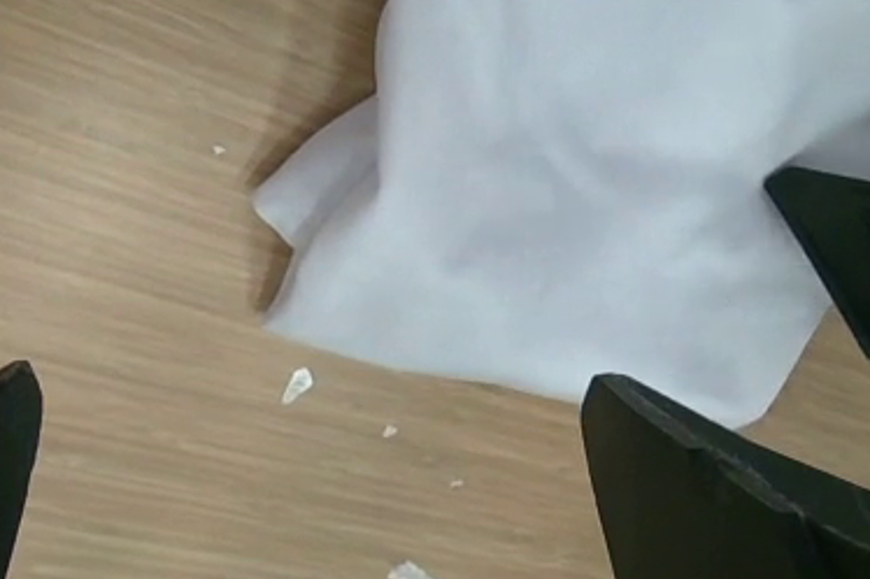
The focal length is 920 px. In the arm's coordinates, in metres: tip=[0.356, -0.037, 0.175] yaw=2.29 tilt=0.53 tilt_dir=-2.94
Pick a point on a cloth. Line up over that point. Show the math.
Cloth: at (619, 33)
Spot straight below the gripper: (180, 127)
Offset right in the image ≈ 0.133 m
Offset up in the image ≈ 0.029 m
Image right, in the arm's axes = (cos(yaw), sin(yaw)) = (cos(2.29), sin(2.29)) = (-0.659, 0.752)
Image up, in the arm's axes = (-sin(yaw), cos(yaw)) = (-0.752, -0.659)
Move = offset right × image right + offset up × image up = 0.133 × (-0.659, 0.752) + 0.029 × (-0.752, -0.659) = (-0.109, 0.081) m
New position = tip + move = (0.356, -0.037) + (-0.109, 0.081) = (0.247, 0.044) m
Length of the move = √((-0.109)² + 0.081²) = 0.136 m
Lined up before moving (within 0.02 m)? 0.136 ≥ 0.02, so no
